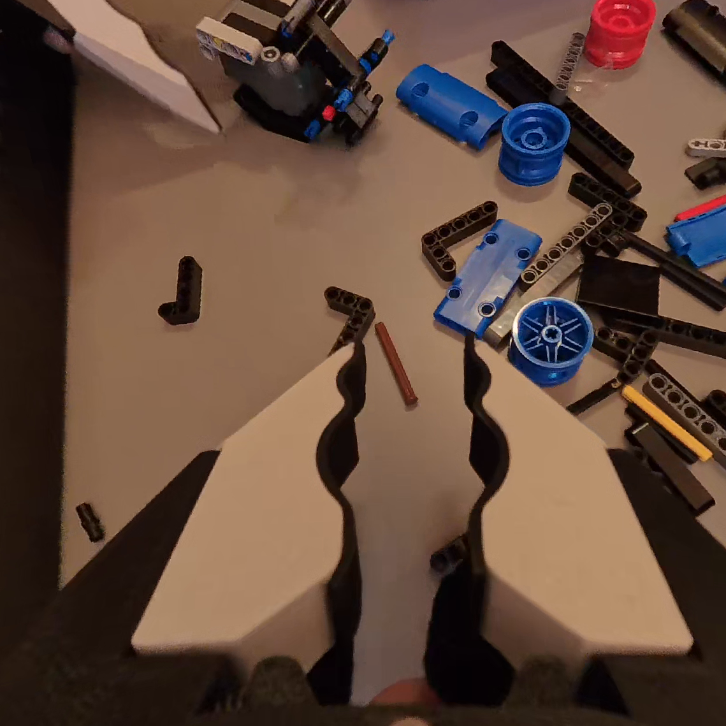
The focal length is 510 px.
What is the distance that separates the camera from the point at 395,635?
17.6cm

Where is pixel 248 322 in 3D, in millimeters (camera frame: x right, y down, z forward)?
(-50, -18, 240)

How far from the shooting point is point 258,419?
103 millimetres

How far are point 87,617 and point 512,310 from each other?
0.600 ft

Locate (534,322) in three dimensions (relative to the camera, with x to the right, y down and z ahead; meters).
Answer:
(0.069, -0.016, 0.198)

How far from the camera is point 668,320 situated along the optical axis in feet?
0.651

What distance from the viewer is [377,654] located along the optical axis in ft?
0.574

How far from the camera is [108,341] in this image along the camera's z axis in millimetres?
248

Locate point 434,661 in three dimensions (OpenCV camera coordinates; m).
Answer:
(0.025, 0.104, 0.170)

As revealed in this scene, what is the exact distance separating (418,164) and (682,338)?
149 millimetres

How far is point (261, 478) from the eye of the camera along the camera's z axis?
87 millimetres

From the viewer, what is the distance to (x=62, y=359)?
0.244m

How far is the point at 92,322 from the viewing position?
254 mm

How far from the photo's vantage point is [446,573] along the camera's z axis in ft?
0.590

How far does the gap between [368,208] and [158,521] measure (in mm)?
204
